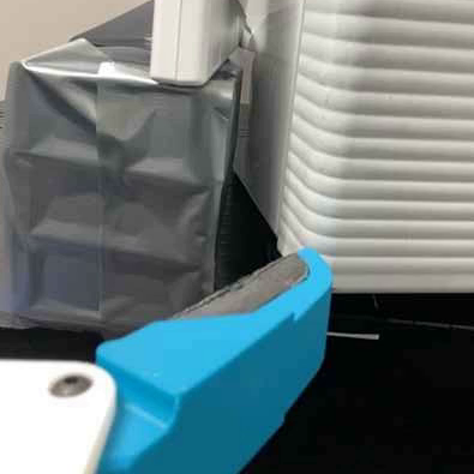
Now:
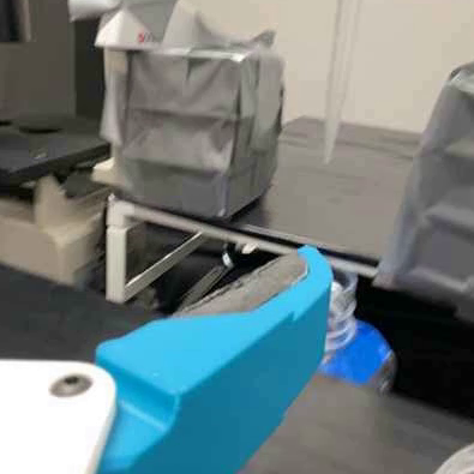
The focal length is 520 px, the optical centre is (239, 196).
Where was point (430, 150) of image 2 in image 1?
[14, 154]
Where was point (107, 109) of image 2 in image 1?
out of view
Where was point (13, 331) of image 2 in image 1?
out of view
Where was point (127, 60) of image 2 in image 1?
out of view
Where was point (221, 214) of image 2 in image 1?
out of view
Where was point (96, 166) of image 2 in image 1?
out of view
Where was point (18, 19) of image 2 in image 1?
out of view
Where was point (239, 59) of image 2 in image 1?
out of view
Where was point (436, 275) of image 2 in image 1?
[65, 306]
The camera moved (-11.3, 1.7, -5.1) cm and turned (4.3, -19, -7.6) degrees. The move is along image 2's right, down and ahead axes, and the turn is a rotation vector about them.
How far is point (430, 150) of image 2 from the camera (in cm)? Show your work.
Same point in image 1: (14, 154)
Lens distortion: small
Without the rotation = (14, 154) rotated by (-4.3, 19, 7.6) degrees = (203, 179)
Disparity in x = 203 - 430 = -227 px
Pixels from centre = 203 - 239 = -36 px
Depth = (focal length * move right - pixels from centre * move ahead) / disparity = (520 * (-11.3) - (-36) * (-5.1)) / (-227) = (-5876 - 183.6) / (-227) = -6059.6 / (-227) = 26.7 cm
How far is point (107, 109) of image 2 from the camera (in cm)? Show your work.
Same point in image 1: out of view, so can't triangulate
Depth ≈ 38.1 cm
